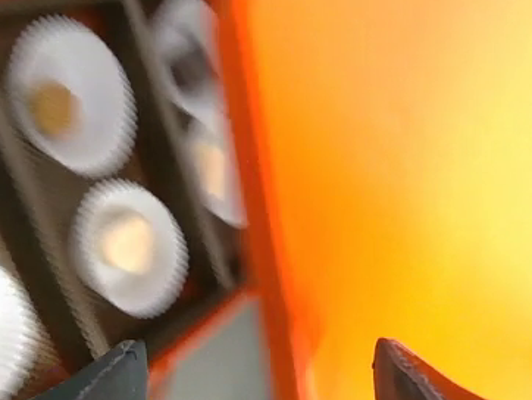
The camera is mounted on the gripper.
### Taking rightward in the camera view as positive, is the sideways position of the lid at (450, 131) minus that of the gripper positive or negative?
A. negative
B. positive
B.

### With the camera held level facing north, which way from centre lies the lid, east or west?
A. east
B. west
A.

